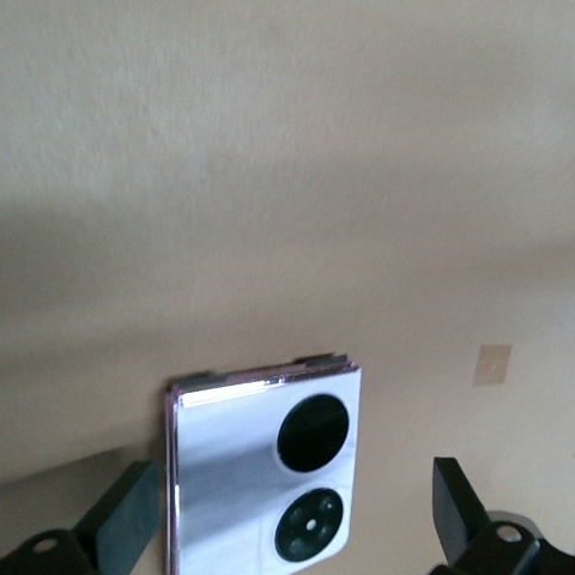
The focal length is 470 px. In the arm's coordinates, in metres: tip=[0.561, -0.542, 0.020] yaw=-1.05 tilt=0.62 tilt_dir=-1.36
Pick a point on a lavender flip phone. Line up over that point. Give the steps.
Lavender flip phone: pixel (265, 473)
Going straight down, the gripper lands at: (279, 449)
Gap right in the picture ~ -0.006 m
Gap up in the picture ~ -0.008 m
Picture right, in the arm's axes = (cos(yaw), sin(yaw)) = (cos(-1.05), sin(-1.05)) = (0.498, -0.867)
Picture up, in the arm's axes = (-sin(yaw), cos(yaw)) = (0.867, 0.498)
Move = gap right * picture right + gap up * picture up = -0.006 * (0.498, -0.867) + (-0.008) * (0.867, 0.498) = (-0.010, 0.001) m
Target = tip + move = (0.561, -0.542) + (-0.010, 0.001) = (0.551, -0.541) m
Length of the move = sqrt((-0.010)**2 + 0.001**2) = 0.010 m
Lined up before moving (within 0.02 m)? 0.010 < 0.02, so yes
